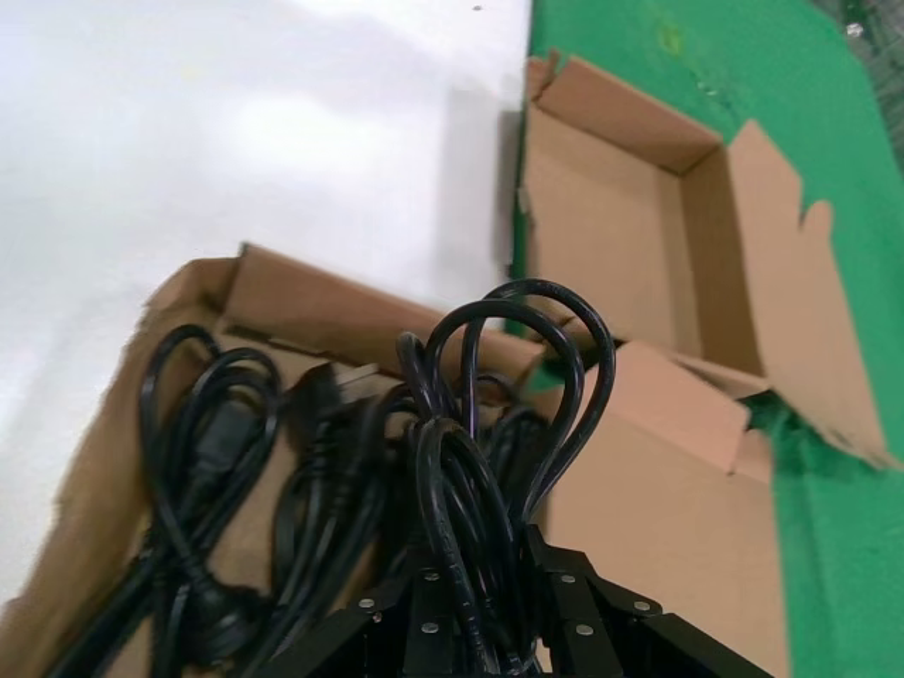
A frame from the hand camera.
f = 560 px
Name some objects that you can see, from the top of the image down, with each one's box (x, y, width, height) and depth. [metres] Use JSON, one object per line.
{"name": "cardboard box", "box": [521, 55, 380, 411], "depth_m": 0.500}
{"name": "cardboard box", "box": [0, 246, 541, 432], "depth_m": 0.298}

